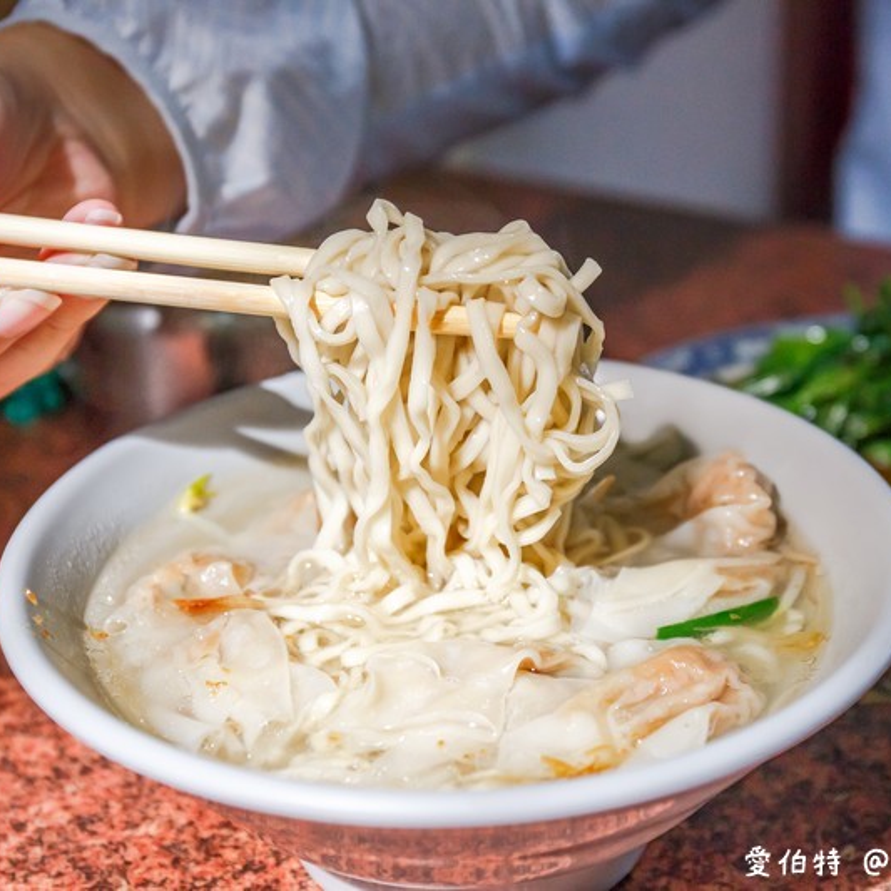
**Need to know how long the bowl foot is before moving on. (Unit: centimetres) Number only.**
6.5

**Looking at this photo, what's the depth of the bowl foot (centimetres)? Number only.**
38.6

